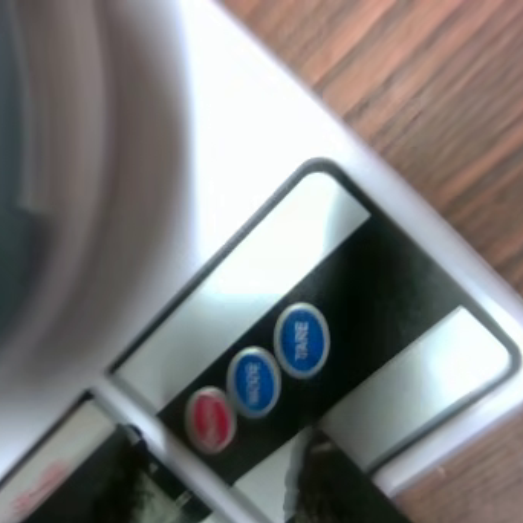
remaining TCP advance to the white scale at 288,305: 0.017 metres
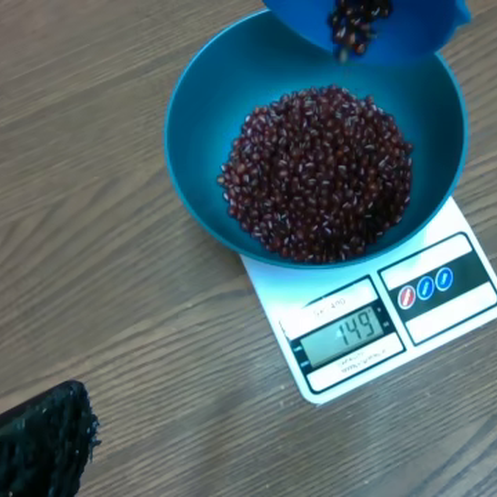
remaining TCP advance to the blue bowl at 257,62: 0.247 metres
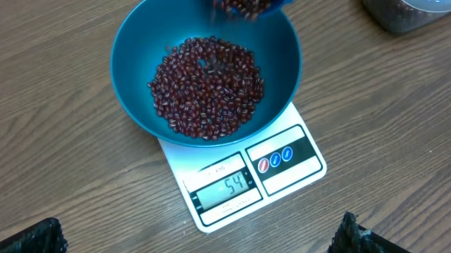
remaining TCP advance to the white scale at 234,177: 0.179 metres
